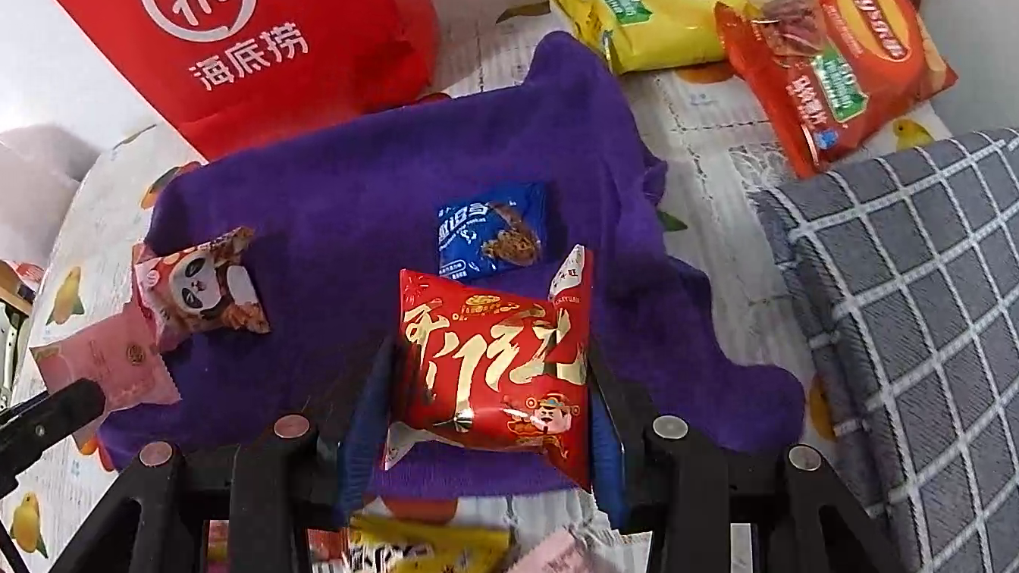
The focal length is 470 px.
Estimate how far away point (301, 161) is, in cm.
29.1
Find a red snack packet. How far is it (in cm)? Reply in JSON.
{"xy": [494, 367], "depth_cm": 9.0}
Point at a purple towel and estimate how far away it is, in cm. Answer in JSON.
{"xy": [343, 204], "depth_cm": 28.7}
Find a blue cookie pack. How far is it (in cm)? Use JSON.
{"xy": [494, 231], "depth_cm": 23.3}
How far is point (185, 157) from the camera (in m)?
0.39
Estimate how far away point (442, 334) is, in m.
0.10
